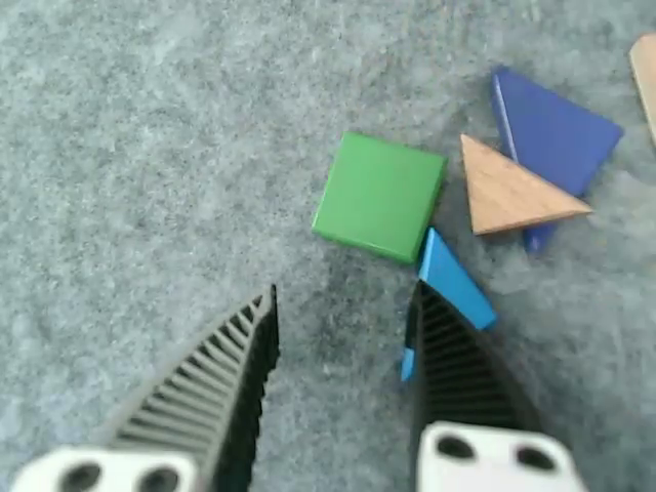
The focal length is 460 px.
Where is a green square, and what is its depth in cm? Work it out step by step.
Position in the image: (376, 204)
Opposite edges: (328, 180), (430, 211)
Size in the image = √((430 - 328)² + (211 - 180)²) = 107 px
Physical size ≈ 3.1 cm
Distance from the camera = focal length · physical size / size in the image = 460 · 3.1 / 107 = 13.3 cm
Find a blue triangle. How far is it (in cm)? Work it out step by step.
Position in the image: (551, 135)
Opposite edges: (493, 107), (602, 163)
Size in the image = √((602 - 493)² + (163 - 107)²) = 123 px
Physical size ≈ 3.5 cm
Distance from the camera = focal length · physical size / size in the image = 460 · 3.5 / 123 = 13.1 cm
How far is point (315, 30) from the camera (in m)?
0.158
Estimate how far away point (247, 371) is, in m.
0.095
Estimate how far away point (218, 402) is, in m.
0.088
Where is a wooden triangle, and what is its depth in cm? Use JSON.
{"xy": [510, 197], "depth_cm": 12.7}
